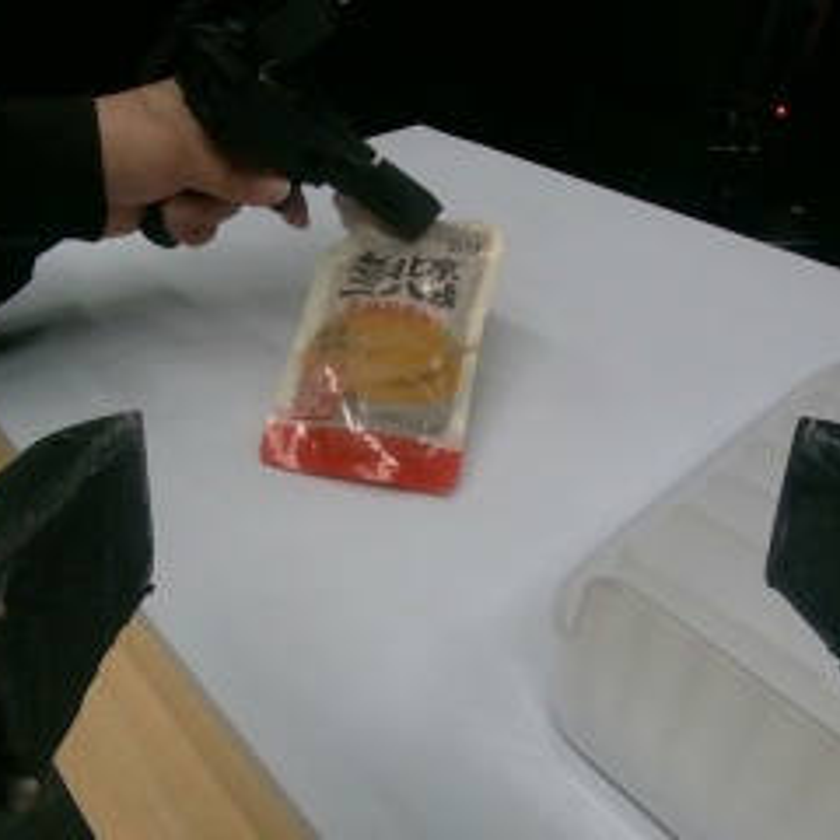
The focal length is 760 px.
How much is the width of the snack pouch?
Answer:
8.9 cm
Say how far the ribbed container at <708, 705> is from the snack pouch at <365, 425>.
Answer:
20.3 cm
What distance is the snack pouch from the camera at?
Answer:
35.1 cm
